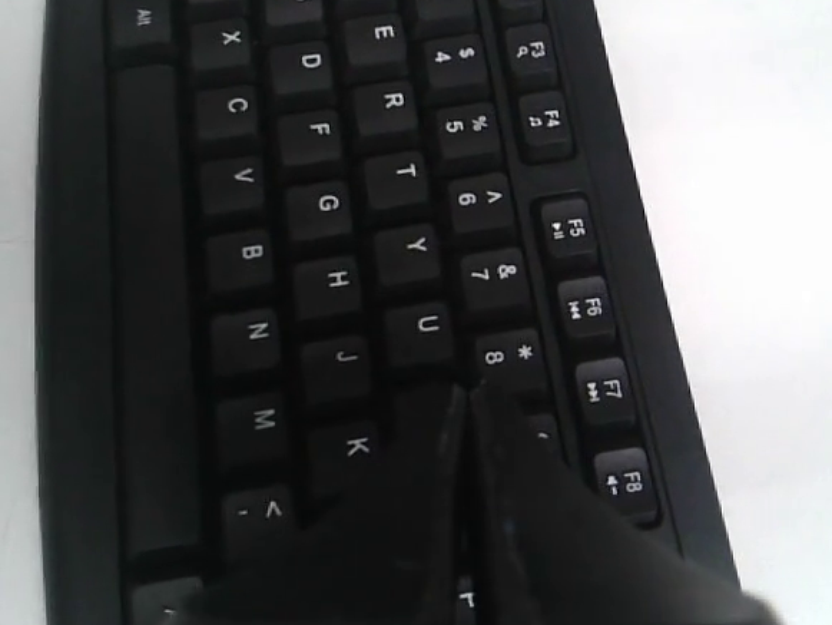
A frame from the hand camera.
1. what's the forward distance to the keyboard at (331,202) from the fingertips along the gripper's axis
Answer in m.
0.062 meters.
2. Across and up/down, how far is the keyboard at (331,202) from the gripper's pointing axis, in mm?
It's 31 millimeters to the left and 31 millimeters up in the gripper's frame.
